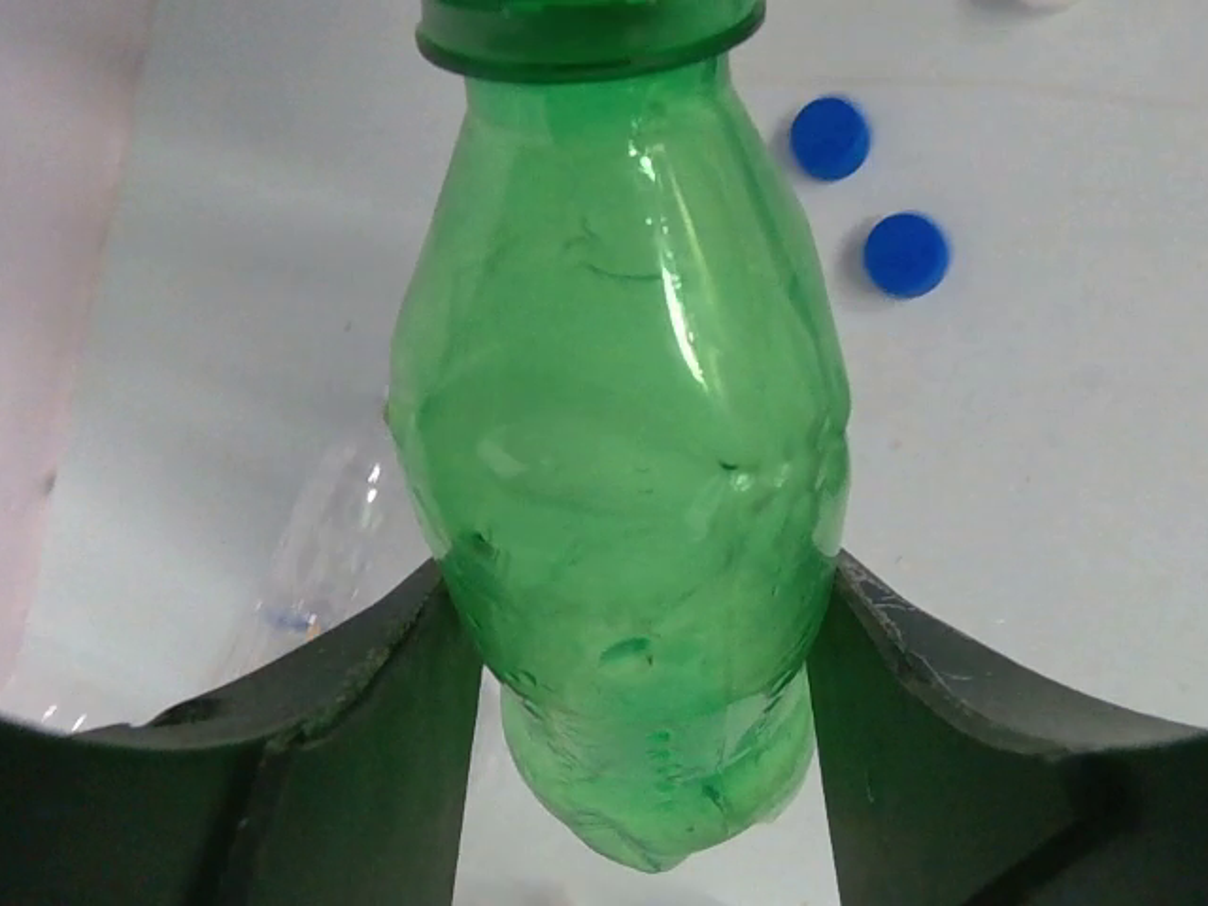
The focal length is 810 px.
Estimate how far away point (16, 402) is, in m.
0.55
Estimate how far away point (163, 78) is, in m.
0.53
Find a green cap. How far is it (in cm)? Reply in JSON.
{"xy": [497, 38], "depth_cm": 6.7}
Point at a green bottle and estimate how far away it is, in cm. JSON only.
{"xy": [618, 404], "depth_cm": 8.0}
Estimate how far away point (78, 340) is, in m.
0.56
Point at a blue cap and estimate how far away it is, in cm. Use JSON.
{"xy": [829, 136], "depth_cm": 30.9}
